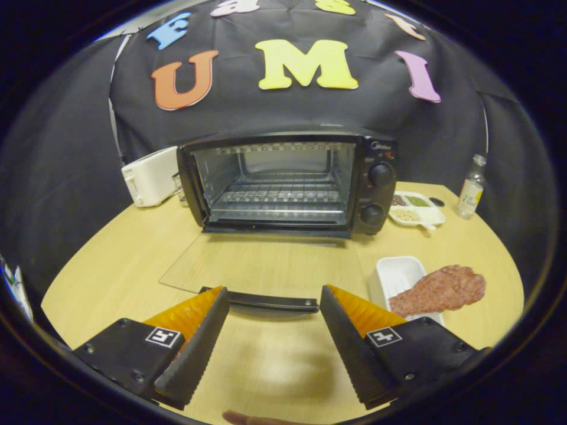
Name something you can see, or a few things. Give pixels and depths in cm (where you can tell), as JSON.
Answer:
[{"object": "small clear bottle", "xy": [471, 189]}, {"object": "black toaster oven", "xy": [287, 180], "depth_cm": 49.7}, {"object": "wooden table", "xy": [117, 265]}, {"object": "white toaster", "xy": [150, 176], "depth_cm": 46.1}, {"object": "white tray", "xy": [395, 274], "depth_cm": 23.0}]

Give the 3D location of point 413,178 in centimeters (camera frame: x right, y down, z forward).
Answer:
(53.9, -16.3, 64.2)

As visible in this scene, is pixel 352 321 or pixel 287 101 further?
pixel 287 101

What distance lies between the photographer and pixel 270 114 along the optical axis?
0.58 m

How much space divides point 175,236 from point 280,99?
590 millimetres

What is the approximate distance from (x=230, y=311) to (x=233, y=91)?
29.20 inches

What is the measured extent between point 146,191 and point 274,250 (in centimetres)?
45.8

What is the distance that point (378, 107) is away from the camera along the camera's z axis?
0.51 meters

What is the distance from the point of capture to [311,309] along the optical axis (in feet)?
0.57

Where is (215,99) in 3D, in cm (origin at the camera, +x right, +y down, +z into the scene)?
(-24.9, -48.8, 55.4)

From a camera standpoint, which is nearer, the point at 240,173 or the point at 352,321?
the point at 352,321

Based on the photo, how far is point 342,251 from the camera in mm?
309

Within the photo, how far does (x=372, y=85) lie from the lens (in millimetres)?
467

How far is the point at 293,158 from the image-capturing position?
0.48m

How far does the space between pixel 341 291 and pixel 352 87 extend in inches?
27.80

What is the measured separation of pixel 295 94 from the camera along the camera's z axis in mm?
533

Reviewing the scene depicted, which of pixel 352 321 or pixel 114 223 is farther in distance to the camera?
pixel 114 223

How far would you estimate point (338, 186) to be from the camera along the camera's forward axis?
1.312 feet
